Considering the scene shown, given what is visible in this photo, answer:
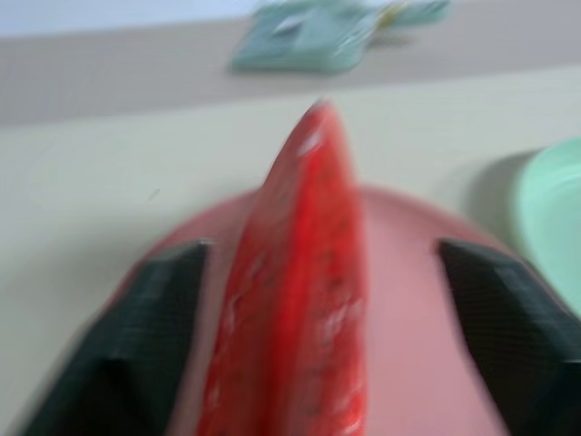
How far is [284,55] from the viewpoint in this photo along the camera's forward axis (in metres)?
0.360

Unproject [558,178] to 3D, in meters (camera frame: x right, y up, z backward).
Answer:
(0.184, 0.028, -0.241)

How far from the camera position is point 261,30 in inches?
15.79

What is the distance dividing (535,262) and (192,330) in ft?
0.632

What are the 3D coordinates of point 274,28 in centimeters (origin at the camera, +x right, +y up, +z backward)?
(-1.8, 21.7, -40.2)

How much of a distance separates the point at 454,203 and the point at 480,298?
0.164 metres

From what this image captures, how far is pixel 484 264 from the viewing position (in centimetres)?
7.6

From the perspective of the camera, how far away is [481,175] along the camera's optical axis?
0.245 m

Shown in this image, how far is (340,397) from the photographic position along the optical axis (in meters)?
0.120

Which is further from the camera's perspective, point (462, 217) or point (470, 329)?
point (462, 217)

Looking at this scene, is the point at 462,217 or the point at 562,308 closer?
the point at 562,308

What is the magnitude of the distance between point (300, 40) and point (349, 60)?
59mm

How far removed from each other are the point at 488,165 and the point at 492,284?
21.0 cm

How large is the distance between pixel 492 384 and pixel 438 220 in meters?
0.151

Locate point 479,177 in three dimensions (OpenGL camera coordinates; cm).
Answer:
(13.0, 2.9, -24.3)

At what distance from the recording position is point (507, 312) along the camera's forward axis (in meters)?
0.069

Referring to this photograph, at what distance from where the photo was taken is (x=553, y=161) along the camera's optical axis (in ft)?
0.815

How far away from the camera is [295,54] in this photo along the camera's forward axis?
36.2 cm

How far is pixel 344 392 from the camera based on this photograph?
0.119 metres
